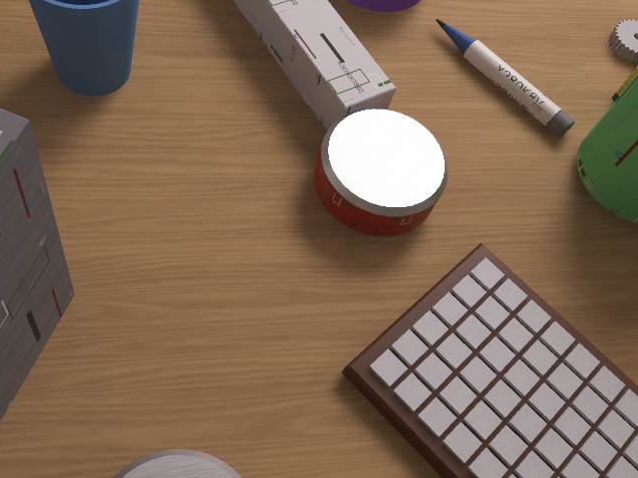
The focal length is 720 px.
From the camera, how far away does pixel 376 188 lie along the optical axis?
17.95 inches

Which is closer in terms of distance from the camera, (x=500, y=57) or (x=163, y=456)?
(x=163, y=456)

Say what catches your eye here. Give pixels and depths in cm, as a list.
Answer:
- marker (510, 82): 55.3 cm
- gear (634, 41): 60.4 cm
- can (380, 172): 46.3 cm

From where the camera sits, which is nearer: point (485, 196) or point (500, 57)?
point (485, 196)

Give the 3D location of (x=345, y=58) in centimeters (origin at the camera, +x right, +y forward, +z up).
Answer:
(1.8, 50.0, 12.5)

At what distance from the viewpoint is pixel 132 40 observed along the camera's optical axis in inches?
18.52

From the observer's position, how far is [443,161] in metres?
0.476

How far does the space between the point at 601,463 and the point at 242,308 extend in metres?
0.223

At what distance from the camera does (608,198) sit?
20.19 inches

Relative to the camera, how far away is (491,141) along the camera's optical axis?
539mm

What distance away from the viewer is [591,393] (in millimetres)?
435

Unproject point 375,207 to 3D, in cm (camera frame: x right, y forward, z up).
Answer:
(3.5, 45.1, 1.9)

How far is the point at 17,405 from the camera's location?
15.19 inches

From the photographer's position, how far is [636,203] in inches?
19.77

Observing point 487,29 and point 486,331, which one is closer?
point 486,331

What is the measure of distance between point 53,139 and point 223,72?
0.431ft

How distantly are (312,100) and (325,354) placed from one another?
0.186 metres

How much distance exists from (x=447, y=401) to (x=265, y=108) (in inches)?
9.40
